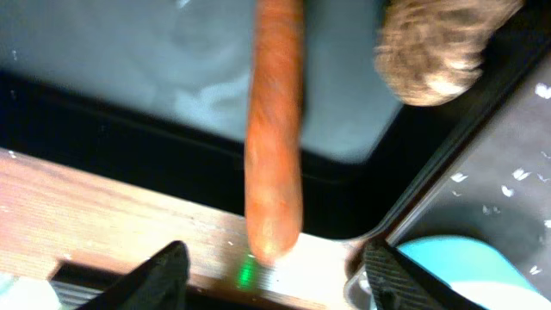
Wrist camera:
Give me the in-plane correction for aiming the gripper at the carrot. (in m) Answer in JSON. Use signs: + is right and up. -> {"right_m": 0.00, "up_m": 0.02}
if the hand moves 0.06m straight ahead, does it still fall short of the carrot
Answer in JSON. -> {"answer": false}
